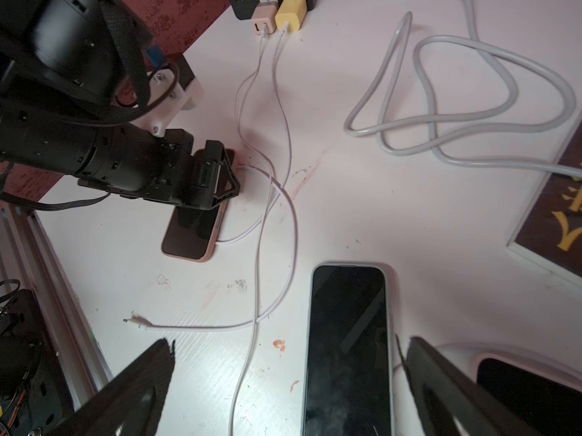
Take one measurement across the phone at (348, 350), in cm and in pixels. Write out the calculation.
Actual size ≈ 7.1 cm
Edge pixels: (307, 350), (389, 350)
Size in pixels = 389 - 307 = 82 px
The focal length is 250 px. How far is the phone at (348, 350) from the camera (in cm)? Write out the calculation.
Distance = focal length * actual size / size in pixels = 250 * 7.1 / 82 = 21.6 cm
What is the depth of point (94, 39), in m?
0.144
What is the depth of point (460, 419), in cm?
6.5
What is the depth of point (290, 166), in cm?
32.1
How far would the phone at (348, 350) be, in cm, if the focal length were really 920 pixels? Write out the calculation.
Distance = focal length * actual size / size in pixels = 920 * 7.1 / 82 = 79.7 cm
